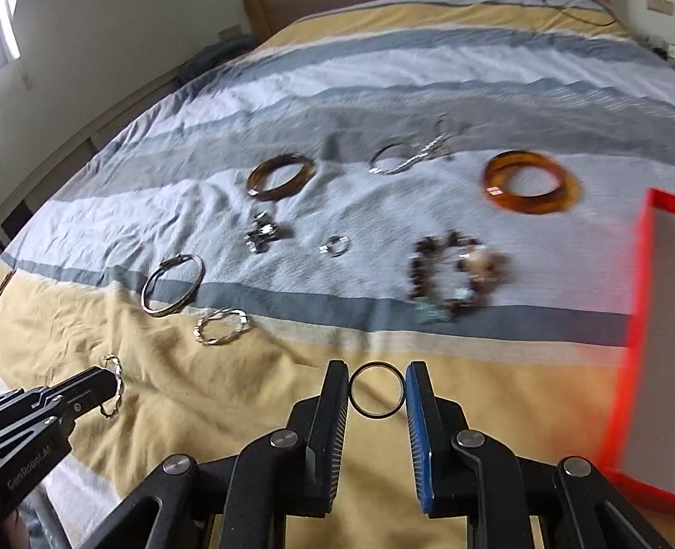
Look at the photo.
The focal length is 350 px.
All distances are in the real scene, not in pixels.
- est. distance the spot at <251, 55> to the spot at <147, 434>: 147.3 centimeters
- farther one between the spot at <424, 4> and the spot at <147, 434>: the spot at <424, 4>
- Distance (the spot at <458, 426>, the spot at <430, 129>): 35.4 centimeters
